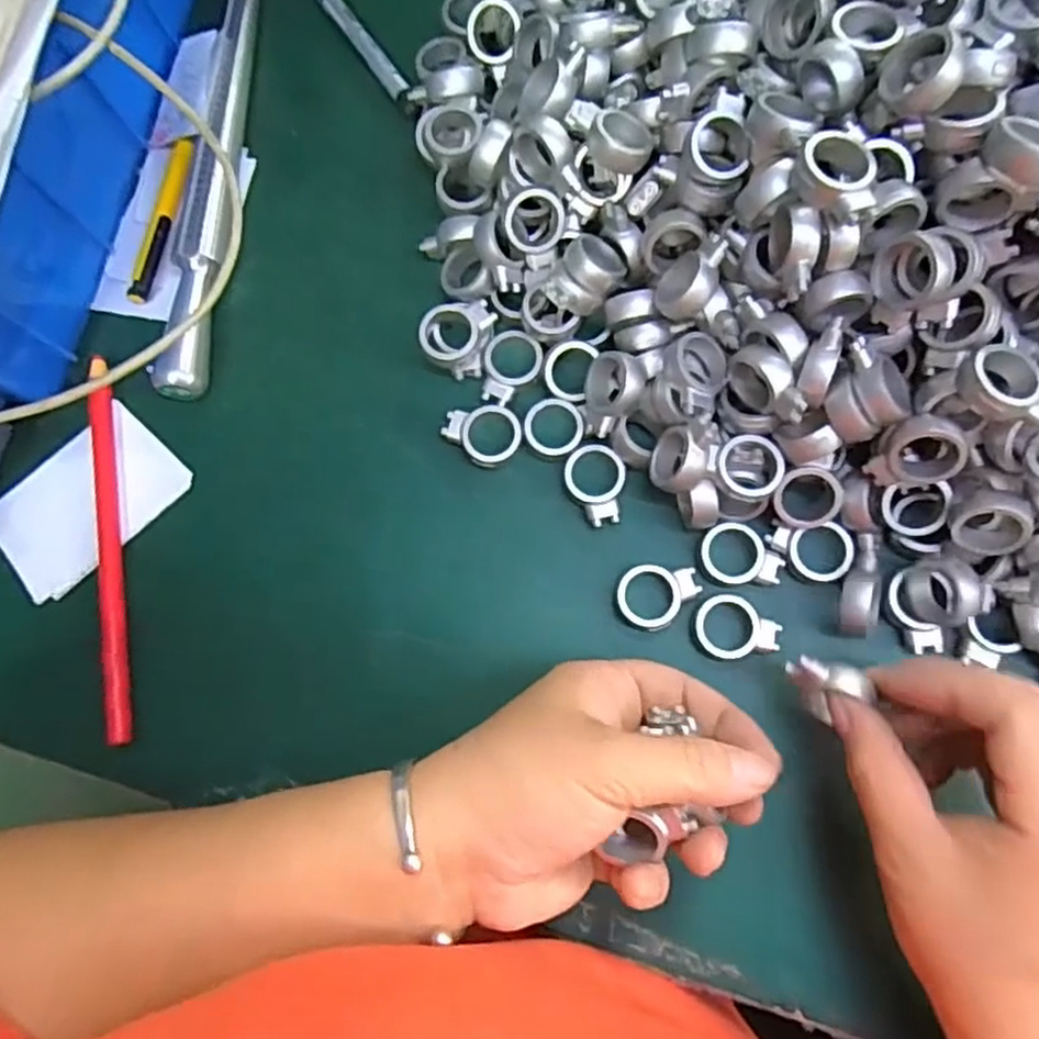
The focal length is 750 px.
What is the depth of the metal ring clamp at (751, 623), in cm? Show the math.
Edge pixels: (692, 627), (782, 627)
Physical span across the line of sight ≈ 3.6 cm
Span in the image = 782 − 692 = 90 px
Depth = focal length × physical span / span in the image = 750 × 3.6 / 90 = 30.0 cm
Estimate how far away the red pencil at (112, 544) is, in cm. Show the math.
Edge pixels: (100, 389), (120, 746)
Physical span across the line of sight ≈ 15.4 cm
Span in the image = √((120 − 100)² + (746 − 389)²) = 358 px
Depth = focal length × physical span / span in the image = 750 × 15.4 / 358 = 32.3 cm
